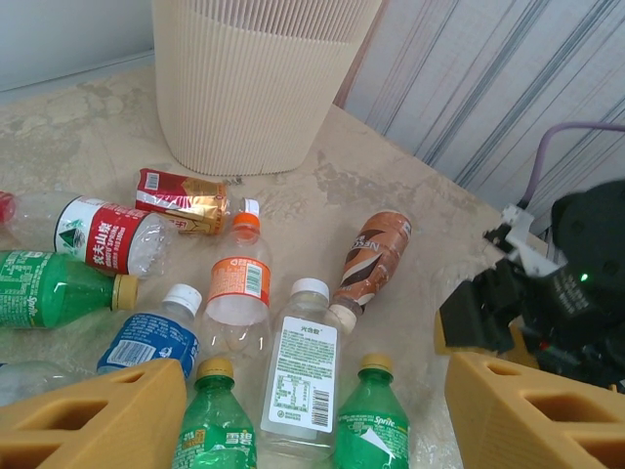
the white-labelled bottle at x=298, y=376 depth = 32.0 centimeters
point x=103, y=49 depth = 63.0 centimeters
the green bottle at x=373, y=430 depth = 29.2 centimeters
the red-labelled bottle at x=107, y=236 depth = 32.3 centimeters
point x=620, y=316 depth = 24.7 centimeters
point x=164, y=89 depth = 44.4 centimeters
